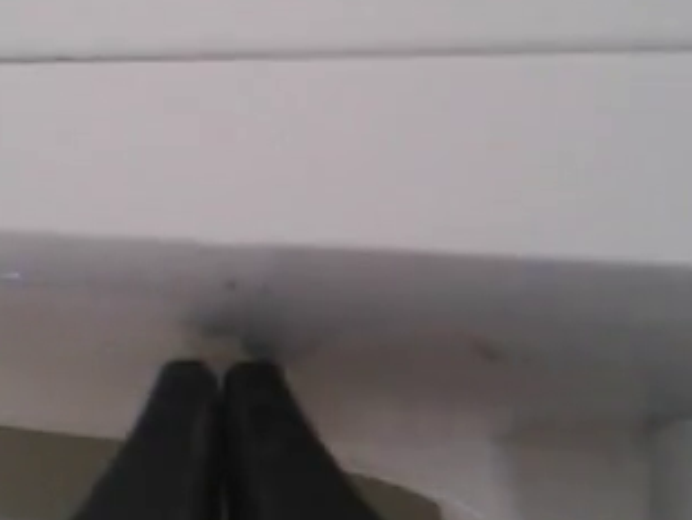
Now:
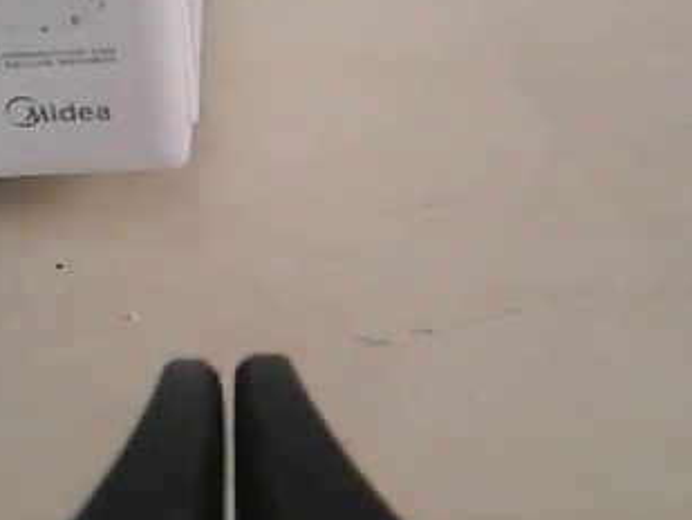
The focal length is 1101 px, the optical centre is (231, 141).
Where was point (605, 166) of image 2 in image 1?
out of view
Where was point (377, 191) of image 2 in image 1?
out of view
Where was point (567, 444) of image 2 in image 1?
out of view
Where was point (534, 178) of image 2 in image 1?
out of view
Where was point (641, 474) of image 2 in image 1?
out of view
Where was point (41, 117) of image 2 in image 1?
out of view
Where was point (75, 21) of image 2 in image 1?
out of view
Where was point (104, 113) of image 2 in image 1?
out of view
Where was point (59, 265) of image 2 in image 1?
out of view
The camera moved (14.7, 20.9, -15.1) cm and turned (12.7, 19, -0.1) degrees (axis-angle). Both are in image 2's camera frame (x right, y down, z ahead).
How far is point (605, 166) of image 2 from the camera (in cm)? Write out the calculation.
Match in image 1: out of view, so can't triangulate
Depth ~ 41.8 cm
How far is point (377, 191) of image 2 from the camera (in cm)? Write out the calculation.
Match in image 1: out of view, so can't triangulate
Depth ~ 41.3 cm
